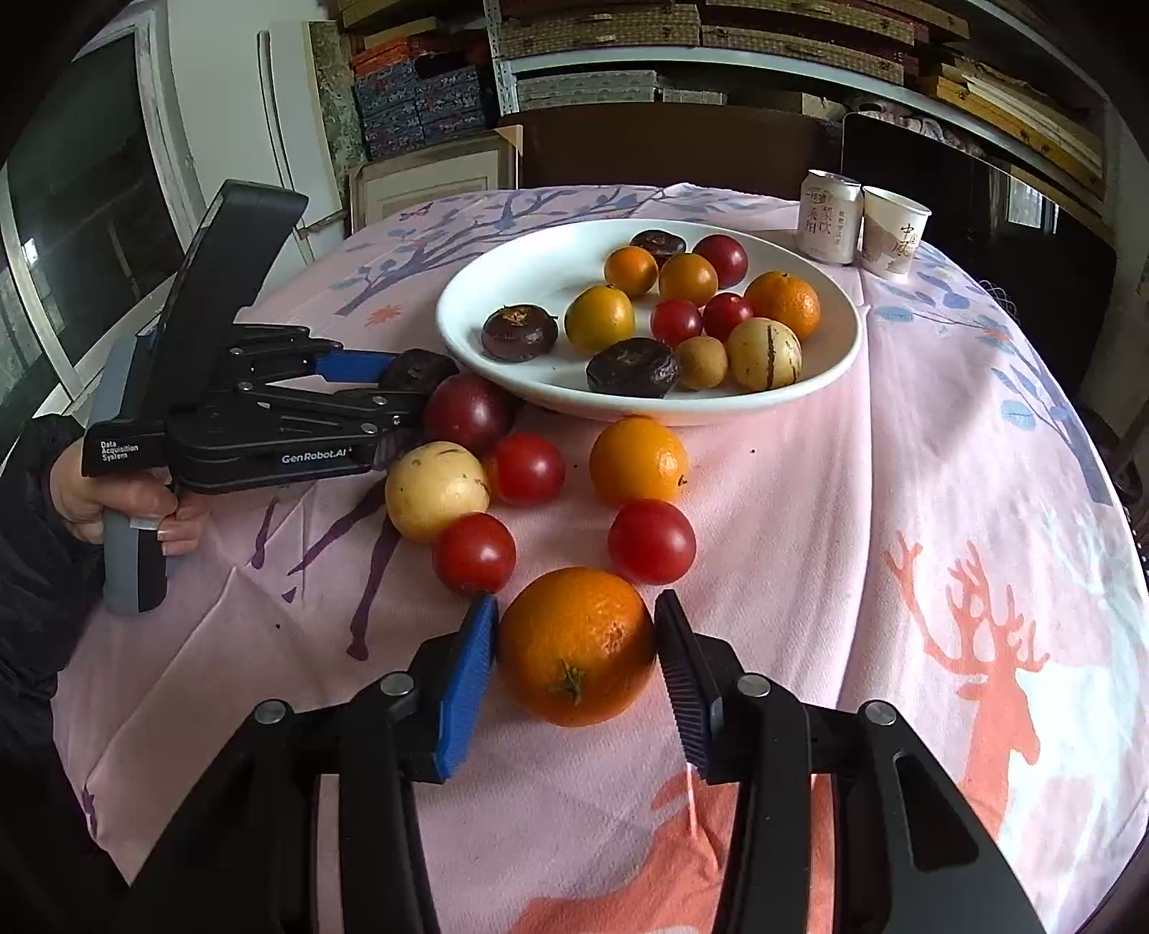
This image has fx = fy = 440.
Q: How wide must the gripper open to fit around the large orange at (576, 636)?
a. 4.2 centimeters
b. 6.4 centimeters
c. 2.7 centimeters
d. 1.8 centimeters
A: a.
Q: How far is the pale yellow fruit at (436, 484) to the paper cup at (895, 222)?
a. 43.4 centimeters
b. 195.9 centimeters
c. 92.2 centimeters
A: a.
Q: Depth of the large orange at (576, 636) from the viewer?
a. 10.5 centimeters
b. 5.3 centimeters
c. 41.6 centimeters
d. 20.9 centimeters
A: a.
